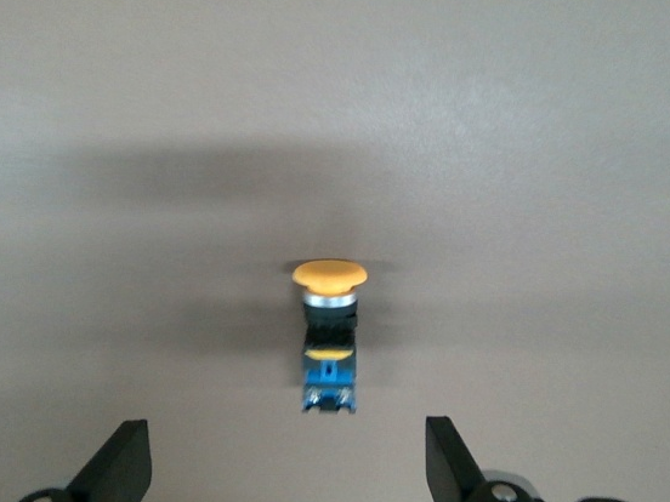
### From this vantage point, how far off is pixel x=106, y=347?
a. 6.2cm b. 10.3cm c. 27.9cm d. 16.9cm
c.

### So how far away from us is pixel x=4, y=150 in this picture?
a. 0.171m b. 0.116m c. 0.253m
c.

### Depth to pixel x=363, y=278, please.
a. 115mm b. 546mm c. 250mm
c.

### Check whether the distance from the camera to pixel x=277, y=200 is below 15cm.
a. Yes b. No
b.

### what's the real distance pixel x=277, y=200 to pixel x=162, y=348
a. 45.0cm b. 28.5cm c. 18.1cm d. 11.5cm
d.

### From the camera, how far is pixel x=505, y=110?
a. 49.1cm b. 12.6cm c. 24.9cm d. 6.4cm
c.

